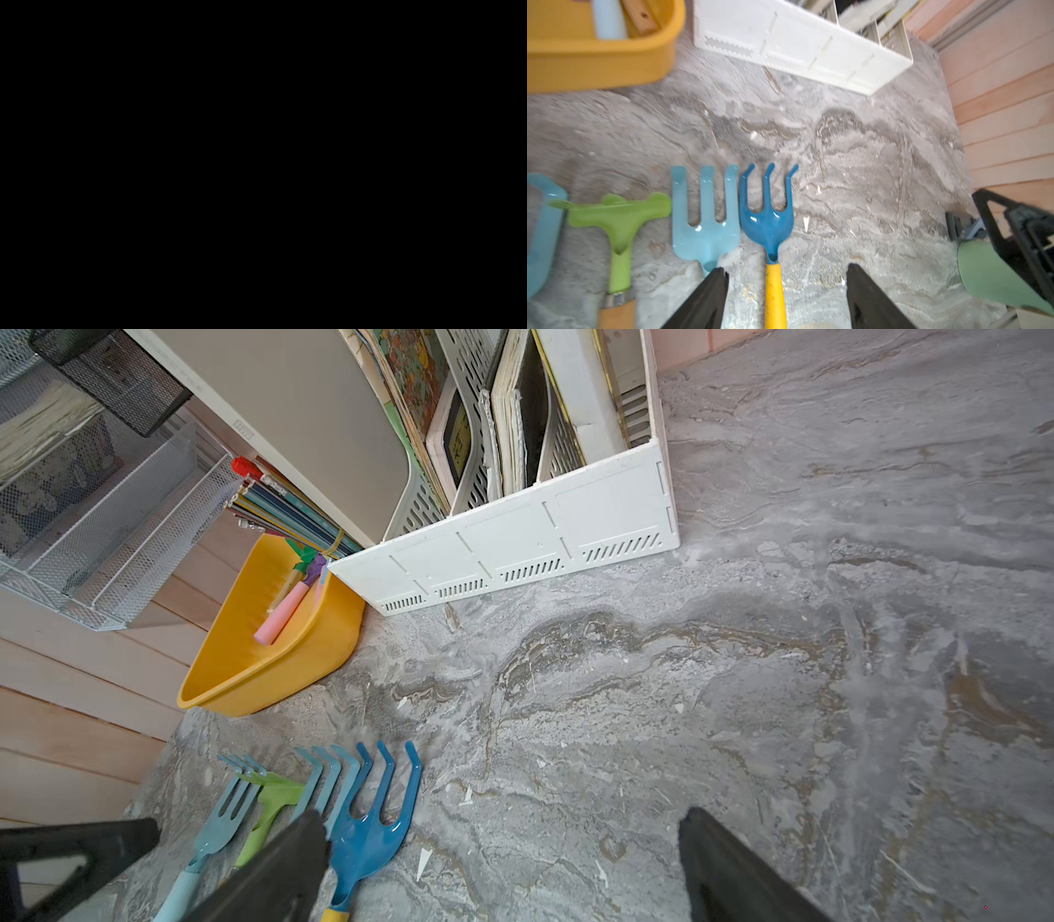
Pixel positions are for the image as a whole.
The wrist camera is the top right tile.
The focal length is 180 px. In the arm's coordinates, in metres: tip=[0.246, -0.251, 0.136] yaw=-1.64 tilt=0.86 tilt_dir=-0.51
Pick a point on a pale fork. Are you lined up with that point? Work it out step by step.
Pale fork: at (703, 216)
Going straight down, the gripper lands at: (735, 247)
Gap right in the picture ~ -0.036 m
Gap up in the picture ~ 0.031 m
Picture right, in the arm's axes = (cos(yaw), sin(yaw)) = (cos(-1.64), sin(-1.64)) = (-0.069, -0.998)
Picture up, in the arm's axes = (-sin(yaw), cos(yaw)) = (0.998, -0.069)
Move = gap right * picture right + gap up * picture up = -0.036 * (-0.069, -0.998) + 0.031 * (0.998, -0.069) = (0.033, 0.034) m
Target = tip + move = (0.246, -0.251) + (0.033, 0.034) = (0.279, -0.217) m
Length of the move = sqrt(0.033**2 + 0.034**2) = 0.047 m
Lined up (within 0.02 m)? 0.047 >= 0.02, so no
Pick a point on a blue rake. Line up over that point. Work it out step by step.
Blue rake: at (768, 216)
Going straight down, the gripper lands at: (735, 247)
Gap right in the picture ~ 0.035 m
Gap up in the picture ~ 0.031 m
Picture right, in the arm's axes = (cos(yaw), sin(yaw)) = (cos(-1.64), sin(-1.64)) = (-0.069, -0.998)
Picture up, in the arm's axes = (-sin(yaw), cos(yaw)) = (0.998, -0.069)
Move = gap right * picture right + gap up * picture up = 0.035 * (-0.069, -0.998) + 0.031 * (0.998, -0.069) = (0.029, -0.037) m
Target = tip + move = (0.246, -0.251) + (0.029, -0.037) = (0.275, -0.288) m
Length of the move = sqrt(0.029**2 + (-0.037)**2) = 0.047 m
Already lined up (within 0.02 m)? 0.047 >= 0.02, so no
